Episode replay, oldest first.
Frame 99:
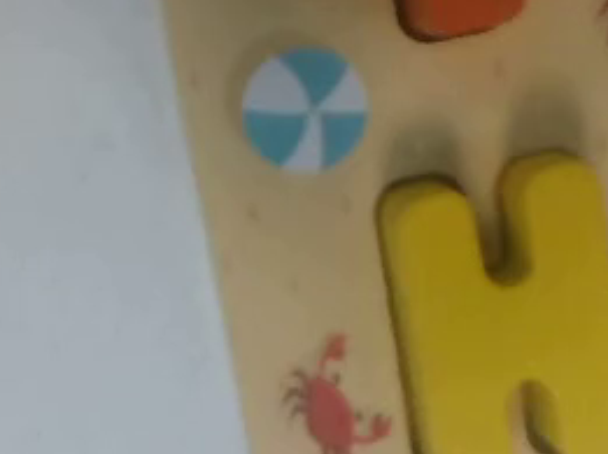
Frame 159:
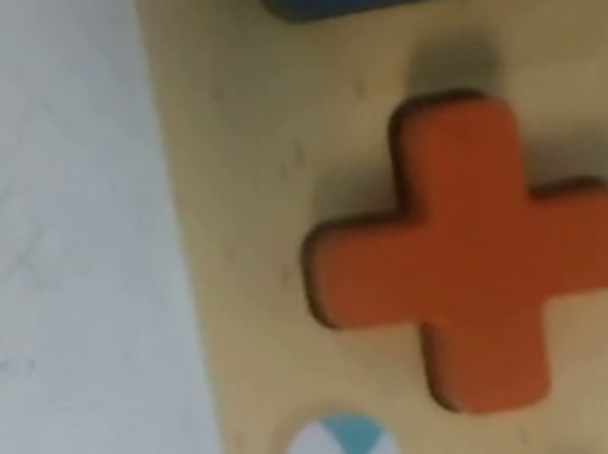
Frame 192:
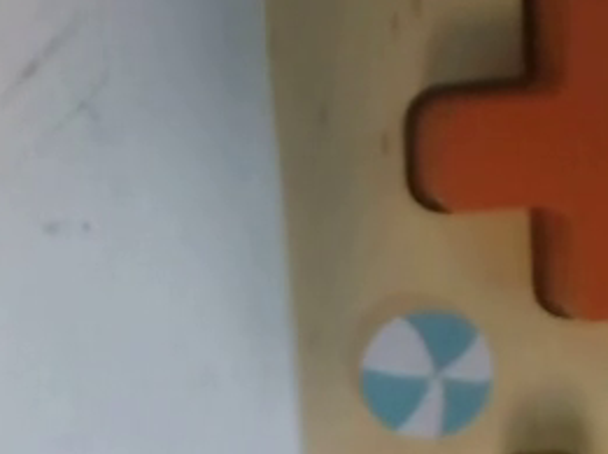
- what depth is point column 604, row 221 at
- Roughly 13.5 cm from the viewpoint.
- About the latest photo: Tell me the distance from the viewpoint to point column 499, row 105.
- 13.3 cm or so.
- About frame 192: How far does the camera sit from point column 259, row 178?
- Its depth is about 14.2 cm.
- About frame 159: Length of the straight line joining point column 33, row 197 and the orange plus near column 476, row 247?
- Roughly 4.9 cm.
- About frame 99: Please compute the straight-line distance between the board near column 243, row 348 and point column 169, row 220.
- About 1.7 cm apart.
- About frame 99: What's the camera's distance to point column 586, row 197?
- 15.1 cm or so.
